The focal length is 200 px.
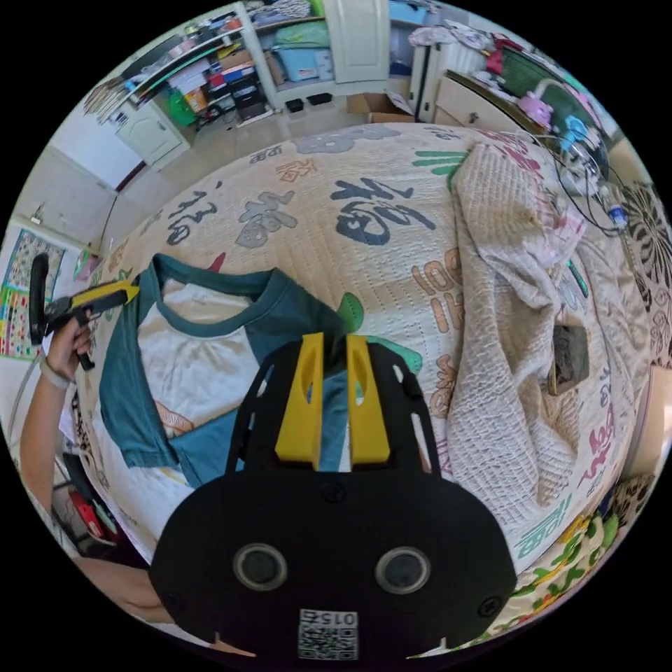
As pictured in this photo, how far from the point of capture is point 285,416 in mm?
70

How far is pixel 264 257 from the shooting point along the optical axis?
17.0 centimetres

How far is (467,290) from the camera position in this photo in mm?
129

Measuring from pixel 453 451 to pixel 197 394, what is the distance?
0.242 meters

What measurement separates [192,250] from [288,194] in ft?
0.424

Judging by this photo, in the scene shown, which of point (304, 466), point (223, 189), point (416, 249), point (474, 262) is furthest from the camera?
point (223, 189)

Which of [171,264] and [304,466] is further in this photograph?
[171,264]

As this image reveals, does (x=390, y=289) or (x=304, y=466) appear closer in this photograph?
(x=304, y=466)

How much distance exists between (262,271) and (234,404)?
12.3 cm

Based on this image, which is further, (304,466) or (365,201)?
(365,201)

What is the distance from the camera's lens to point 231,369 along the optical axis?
162 mm

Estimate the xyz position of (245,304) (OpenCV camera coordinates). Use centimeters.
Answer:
(-8.2, -3.3, 16.7)

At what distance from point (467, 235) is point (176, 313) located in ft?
0.986

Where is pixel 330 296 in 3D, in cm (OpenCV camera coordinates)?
(-0.3, -3.6, 15.9)

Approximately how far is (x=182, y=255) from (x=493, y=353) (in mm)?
322

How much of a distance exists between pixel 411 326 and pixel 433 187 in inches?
6.70

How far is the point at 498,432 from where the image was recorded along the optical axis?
105mm

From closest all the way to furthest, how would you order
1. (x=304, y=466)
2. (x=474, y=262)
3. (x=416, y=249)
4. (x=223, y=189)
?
(x=304, y=466) → (x=474, y=262) → (x=416, y=249) → (x=223, y=189)

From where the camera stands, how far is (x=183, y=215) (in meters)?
0.194

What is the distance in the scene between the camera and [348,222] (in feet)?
0.541

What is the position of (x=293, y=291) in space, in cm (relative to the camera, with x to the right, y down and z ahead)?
(-3.3, -3.9, 15.4)

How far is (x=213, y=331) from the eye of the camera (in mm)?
165

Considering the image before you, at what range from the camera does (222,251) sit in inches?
6.97
